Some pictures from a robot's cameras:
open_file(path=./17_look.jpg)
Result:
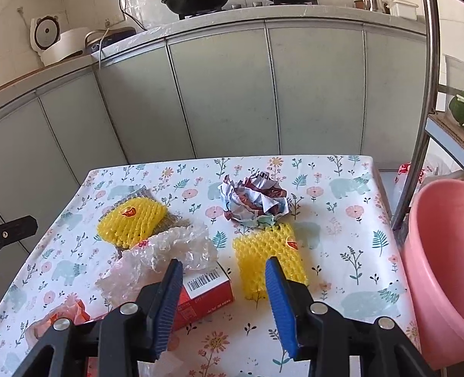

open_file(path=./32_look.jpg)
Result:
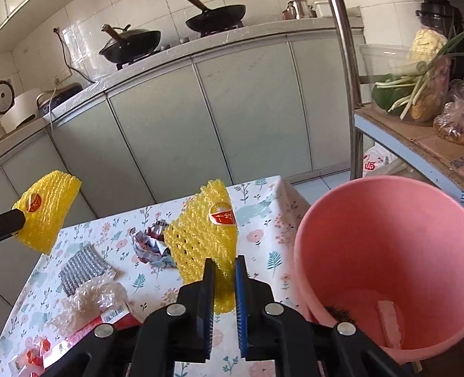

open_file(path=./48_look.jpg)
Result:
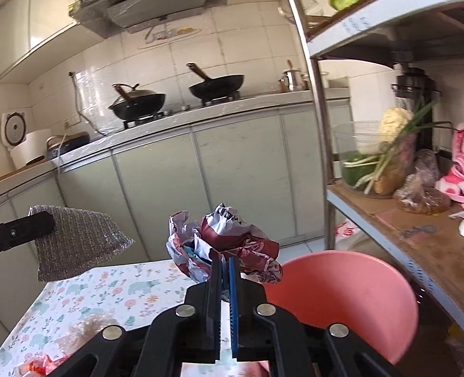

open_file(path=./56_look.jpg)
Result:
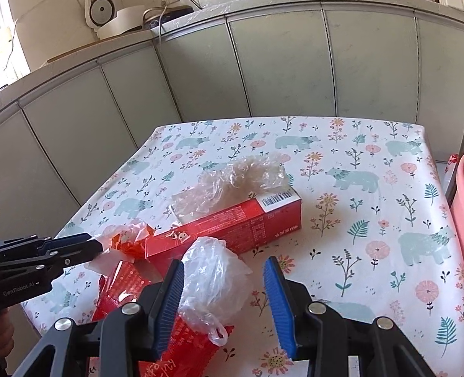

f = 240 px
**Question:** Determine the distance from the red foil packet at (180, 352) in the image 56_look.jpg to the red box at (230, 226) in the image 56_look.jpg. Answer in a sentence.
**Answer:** The distance of the red foil packet at (180, 352) in the image 56_look.jpg from the red box at (230, 226) in the image 56_look.jpg is about 10.4 cm.

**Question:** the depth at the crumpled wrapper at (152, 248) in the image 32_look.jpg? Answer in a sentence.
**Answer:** Measured from the camera, the crumpled wrapper at (152, 248) in the image 32_look.jpg is 26.8 cm away.

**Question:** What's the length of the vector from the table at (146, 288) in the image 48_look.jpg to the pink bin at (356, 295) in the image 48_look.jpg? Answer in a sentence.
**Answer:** The distance separating the table at (146, 288) in the image 48_look.jpg and the pink bin at (356, 295) in the image 48_look.jpg is roughly 38.3 cm.

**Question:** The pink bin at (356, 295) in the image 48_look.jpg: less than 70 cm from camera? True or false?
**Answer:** true

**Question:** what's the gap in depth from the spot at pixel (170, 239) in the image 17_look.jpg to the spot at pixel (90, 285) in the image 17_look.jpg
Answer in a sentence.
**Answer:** The distance from the camera to the spot at pixel (90, 285) in the image 17_look.jpg exceeds that to the spot at pixel (170, 239) in the image 17_look.jpg by 3.5 cm.

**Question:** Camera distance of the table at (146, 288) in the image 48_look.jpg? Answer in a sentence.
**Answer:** The depth of the table at (146, 288) in the image 48_look.jpg is 40.5 cm.

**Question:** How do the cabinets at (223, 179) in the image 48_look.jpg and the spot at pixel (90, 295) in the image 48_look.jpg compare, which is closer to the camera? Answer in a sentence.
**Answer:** Depth-wise, of the cabinets at (223, 179) in the image 48_look.jpg and the spot at pixel (90, 295) in the image 48_look.jpg, the nearer is the spot at pixel (90, 295) in the image 48_look.jpg.

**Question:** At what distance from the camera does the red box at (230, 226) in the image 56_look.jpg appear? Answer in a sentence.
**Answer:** The distance from the camera to the red box at (230, 226) in the image 56_look.jpg is 18.7 cm.

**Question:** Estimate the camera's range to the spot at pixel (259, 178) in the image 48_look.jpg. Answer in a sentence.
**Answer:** As far as I can tell, the spot at pixel (259, 178) in the image 48_look.jpg is 110.6 cm from the camera.

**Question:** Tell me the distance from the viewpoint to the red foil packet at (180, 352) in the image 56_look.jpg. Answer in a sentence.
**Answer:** The range from the camera to the red foil packet at (180, 352) in the image 56_look.jpg is 11.8 cm.

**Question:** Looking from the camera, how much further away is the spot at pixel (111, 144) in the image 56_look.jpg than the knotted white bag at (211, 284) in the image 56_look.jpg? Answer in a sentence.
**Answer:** The extra depth of the spot at pixel (111, 144) in the image 56_look.jpg over the knotted white bag at (211, 284) in the image 56_look.jpg is 66.5 cm.

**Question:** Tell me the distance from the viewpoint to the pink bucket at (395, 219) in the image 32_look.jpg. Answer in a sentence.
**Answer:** The camera is separated from the pink bucket at (395, 219) in the image 32_look.jpg by 26.9 cm.

